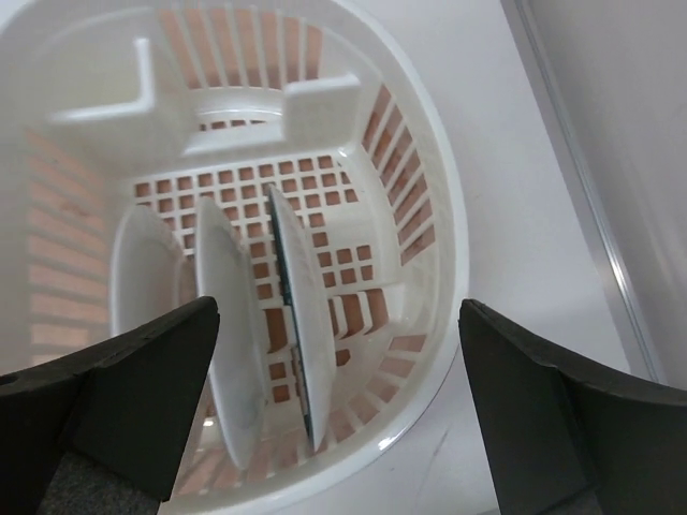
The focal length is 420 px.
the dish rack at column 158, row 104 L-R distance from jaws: 169 millimeters left
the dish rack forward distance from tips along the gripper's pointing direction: 258 millimeters
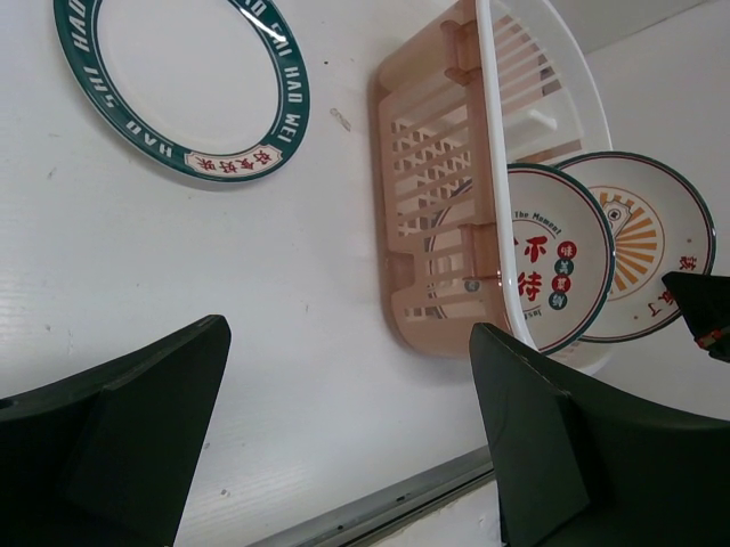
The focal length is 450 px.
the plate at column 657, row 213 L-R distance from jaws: 300 millimeters right
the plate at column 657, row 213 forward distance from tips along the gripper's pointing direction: 256 millimeters
